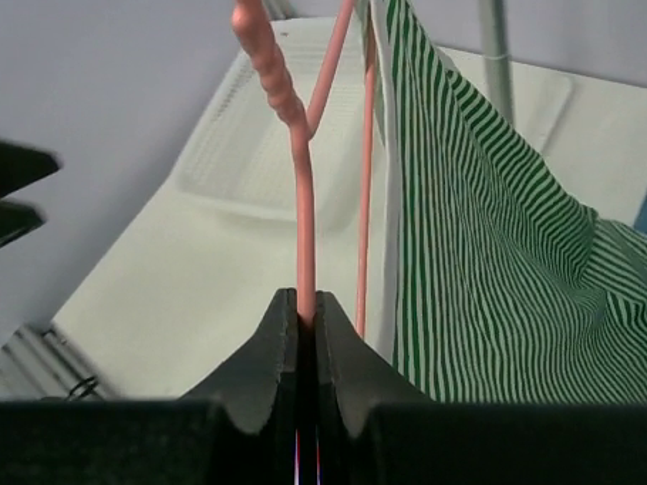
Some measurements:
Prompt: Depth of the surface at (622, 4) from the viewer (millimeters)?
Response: about 630 mm

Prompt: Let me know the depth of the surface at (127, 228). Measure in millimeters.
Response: about 953 mm

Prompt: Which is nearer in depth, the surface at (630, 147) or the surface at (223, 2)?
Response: the surface at (630, 147)

